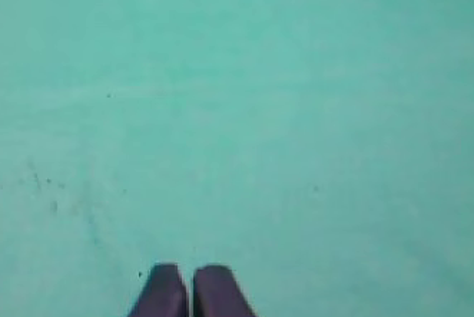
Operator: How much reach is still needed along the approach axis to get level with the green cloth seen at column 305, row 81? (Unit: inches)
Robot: About 10.0 in
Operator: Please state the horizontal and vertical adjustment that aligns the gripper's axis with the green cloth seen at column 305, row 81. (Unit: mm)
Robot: Right: 72 mm and down: 73 mm
